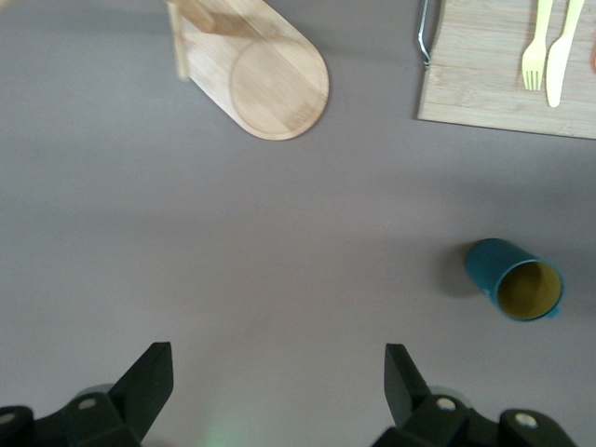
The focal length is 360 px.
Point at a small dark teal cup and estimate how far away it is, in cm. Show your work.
Position in the image: (524, 284)
Endpoints: (500, 309), (528, 253)
Size in pixels = √((528 − 500)² + (309 − 253)²) = 63 px
Real size ≈ 8.2 cm
Depth = focal length × real size ÷ size in pixels = 360 × 8.2 ÷ 63 = 46.9 cm
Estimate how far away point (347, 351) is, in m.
0.574
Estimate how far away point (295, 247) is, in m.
0.533
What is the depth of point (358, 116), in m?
0.482
